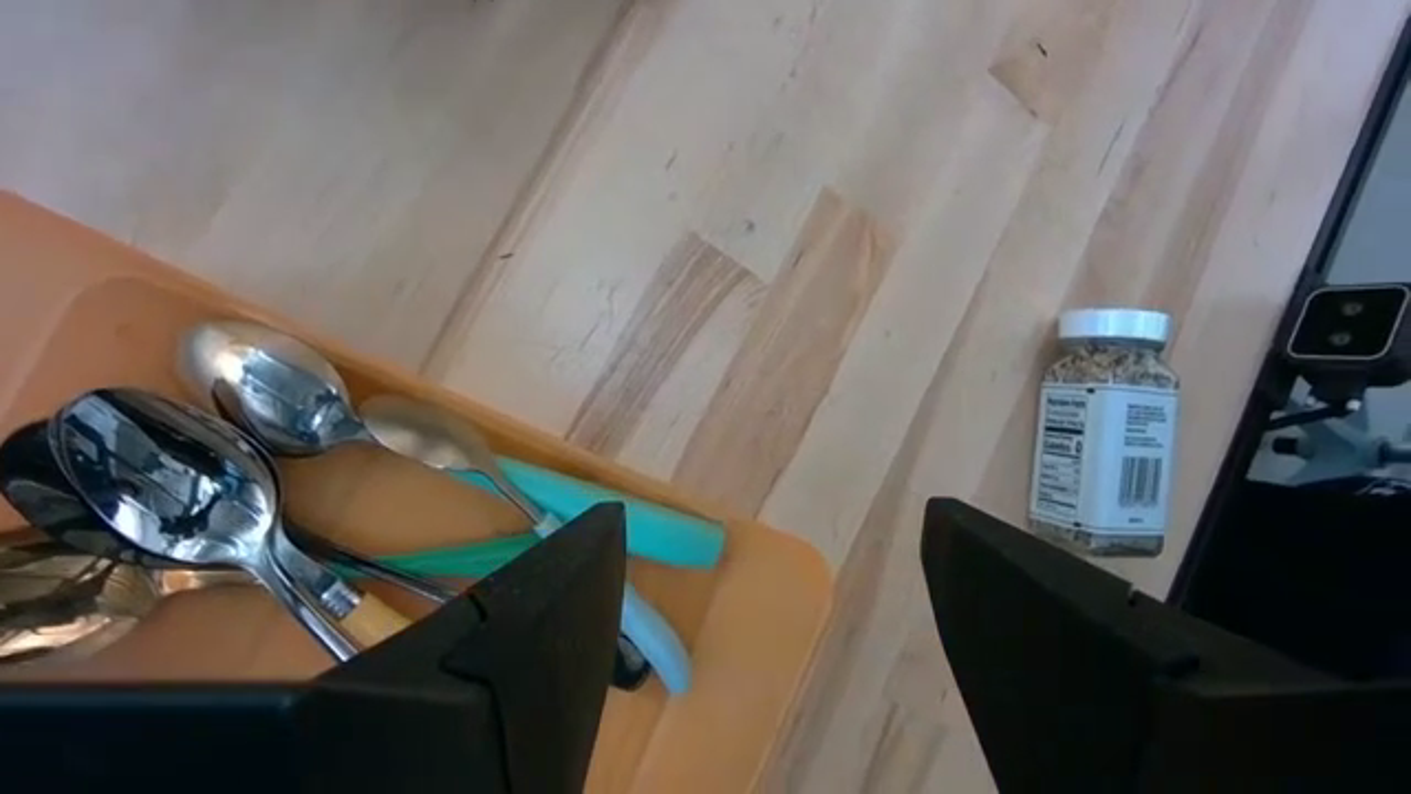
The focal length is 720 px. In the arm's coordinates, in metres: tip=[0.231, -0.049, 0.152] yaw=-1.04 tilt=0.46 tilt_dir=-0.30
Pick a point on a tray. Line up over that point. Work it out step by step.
Tray: pixel (100, 305)
Where the gripper would land: (587, 436)
Error right in the picture ≈ -0.148 m
Error up in the picture ≈ 0.045 m
Picture right, in the arm's axes = (cos(yaw), sin(yaw)) = (cos(-1.04), sin(-1.04)) = (0.506, -0.862)
Picture up, in the arm's axes = (-sin(yaw), cos(yaw)) = (0.862, 0.506)
Move = error right × picture right + error up × picture up = -0.148 × (0.506, -0.862) + 0.045 × (0.862, 0.506) = (-0.036, 0.150) m
Target = tip + move = (0.231, -0.049) + (-0.036, 0.150) = (0.195, 0.101) m
Distance to move = √((-0.036)² + 0.150²) = 0.154 m
Lined up already (within 0.02 m)? 0.154 ≥ 0.02, so no
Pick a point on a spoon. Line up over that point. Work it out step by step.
Spoon: pixel (173, 477)
Where the gripper would land: (587, 436)
Error right in the picture ≈ -0.122 m
Error up in the picture ≈ -0.004 m
Picture right, in the arm's axes = (cos(yaw), sin(yaw)) = (cos(-1.04), sin(-1.04)) = (0.506, -0.862)
Picture up, in the arm's axes = (-sin(yaw), cos(yaw)) = (0.862, 0.506)
Move = error right × picture right + error up × picture up = -0.122 × (0.506, -0.862) + (-0.004) × (0.862, 0.506) = (-0.065, 0.103) m
Target = tip + move = (0.231, -0.049) + (-0.065, 0.103) = (0.166, 0.054) m
Distance to move = √((-0.065)² + 0.103²) = 0.122 m
Lined up already (within 0.02 m)? 0.122 ≥ 0.02, so no
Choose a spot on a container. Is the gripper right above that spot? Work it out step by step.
Container: pixel (1105, 444)
Where the gripper would land: (587, 436)
Error right in the picture ≈ 0.210 m
Error up in the picture ≈ -0.008 m
Picture right, in the arm's axes = (cos(yaw), sin(yaw)) = (cos(-1.04), sin(-1.04)) = (0.506, -0.862)
Picture up, in the arm's axes = (-sin(yaw), cos(yaw)) = (0.862, 0.506)
Move = error right × picture right + error up × picture up = 0.210 × (0.506, -0.862) + (-0.008) × (0.862, 0.506) = (0.099, -0.185) m
Target = tip + move = (0.231, -0.049) + (0.099, -0.185) = (0.330, -0.234) m
Distance to move = √(0.099² + (-0.185)²) = 0.210 m
Lined up (within 0.02 m)? 0.210 ≥ 0.02, so no
